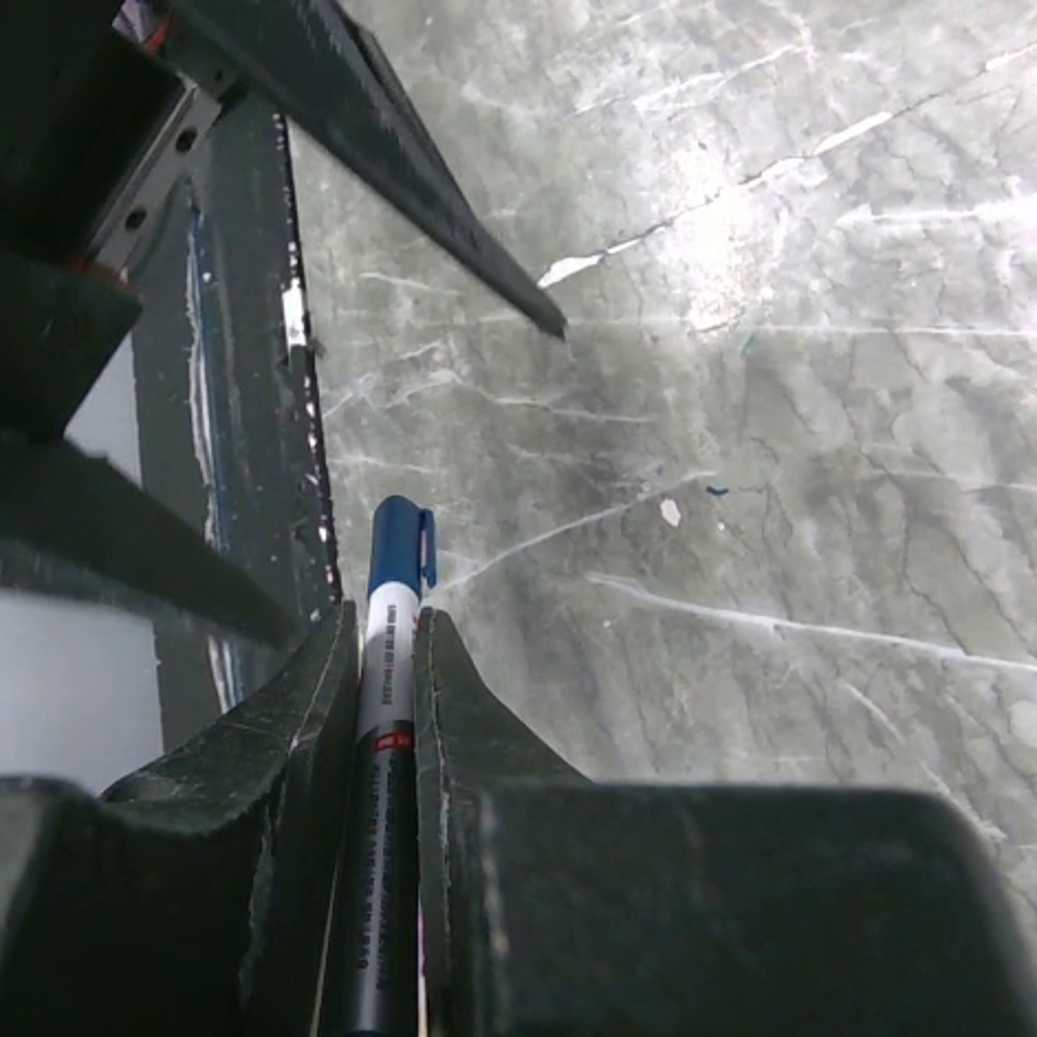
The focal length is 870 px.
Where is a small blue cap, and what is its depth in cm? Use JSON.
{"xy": [406, 529], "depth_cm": 18.9}
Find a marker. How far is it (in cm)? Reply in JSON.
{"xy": [370, 969], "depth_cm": 9.0}
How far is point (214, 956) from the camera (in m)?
0.056
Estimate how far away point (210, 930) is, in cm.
5.3
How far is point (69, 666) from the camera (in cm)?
44.9
